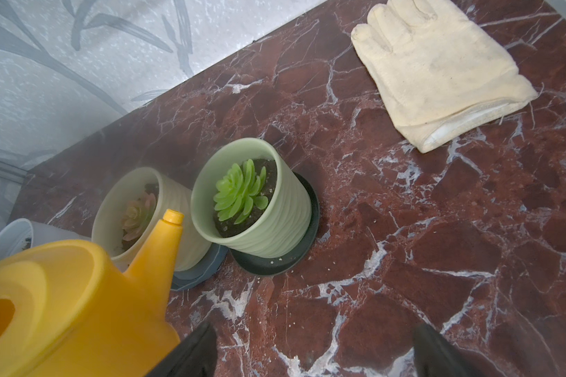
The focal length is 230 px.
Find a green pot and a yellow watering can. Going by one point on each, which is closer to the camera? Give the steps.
Green pot: pixel (276, 232), depth ≈ 22.5 cm
Yellow watering can: pixel (80, 330), depth ≈ 12.4 cm
Comparison: 12.4 < 22.5
Closer to the camera: yellow watering can
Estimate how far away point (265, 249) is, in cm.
24.1
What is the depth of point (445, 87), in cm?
28.3
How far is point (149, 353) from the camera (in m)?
0.163
